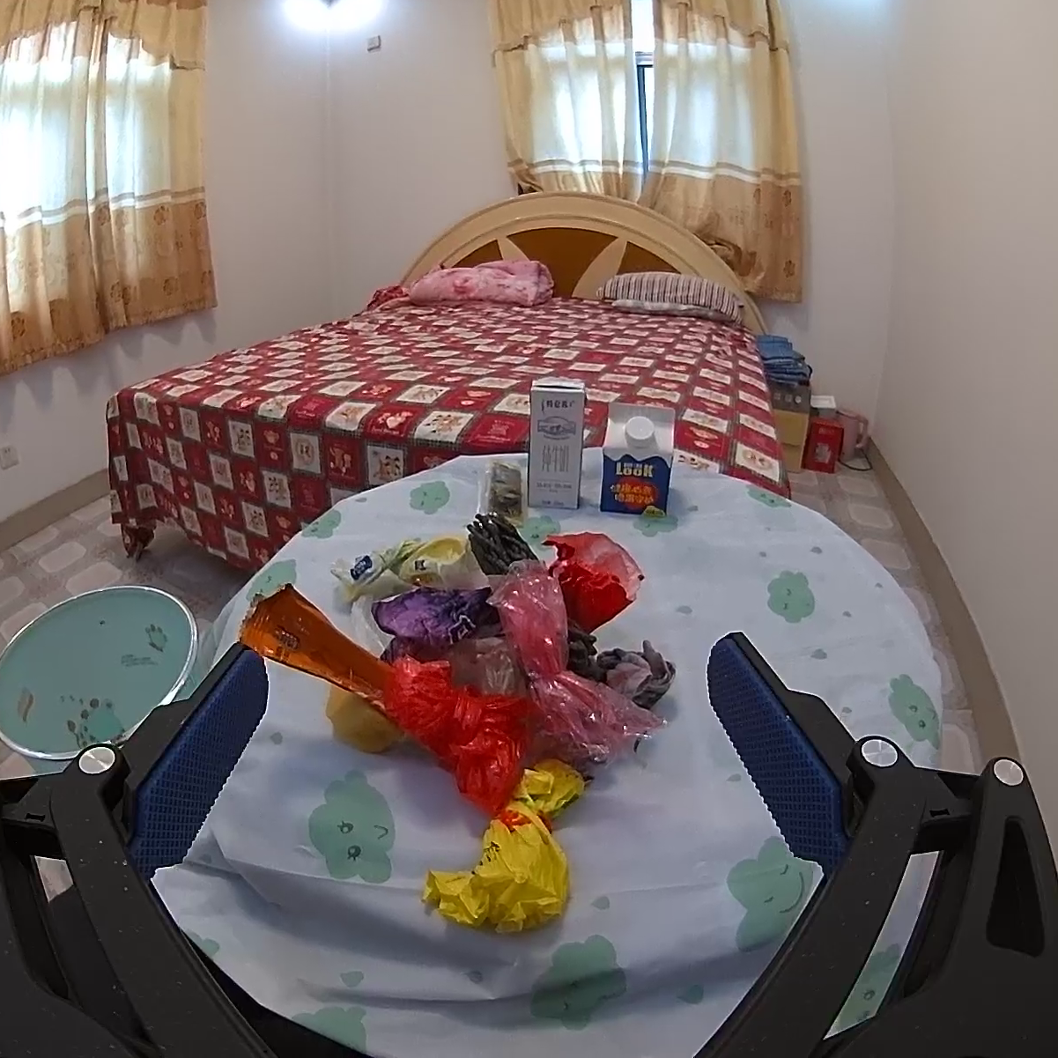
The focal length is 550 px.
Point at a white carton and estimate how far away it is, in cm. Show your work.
Pixel: (558, 443)
Edges: (553, 508), (558, 380)
Size in the image = √((558 − 553)² + (508 − 380)²) = 128 px
Physical size ≈ 13.6 cm
Distance = focal length × physical size ÷ size in the image = 550 × 13.6 ÷ 128 = 58.4 cm
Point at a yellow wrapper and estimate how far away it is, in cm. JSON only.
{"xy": [505, 872], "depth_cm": 18.0}
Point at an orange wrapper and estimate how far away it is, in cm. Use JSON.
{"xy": [313, 643], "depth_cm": 26.9}
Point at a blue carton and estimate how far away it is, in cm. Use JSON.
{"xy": [635, 463], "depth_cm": 53.6}
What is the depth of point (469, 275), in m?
2.368
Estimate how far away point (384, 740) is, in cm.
27.3
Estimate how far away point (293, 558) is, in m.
0.478
